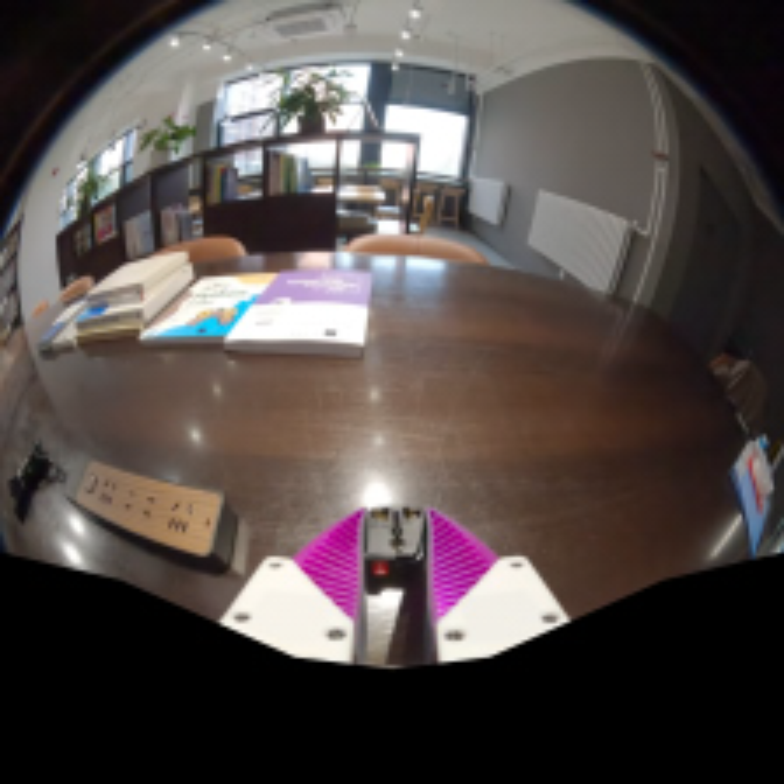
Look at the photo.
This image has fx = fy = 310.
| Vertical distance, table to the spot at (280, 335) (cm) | 1.8 |
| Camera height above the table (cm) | 22.8 |
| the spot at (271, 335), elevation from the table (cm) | 1.9 |
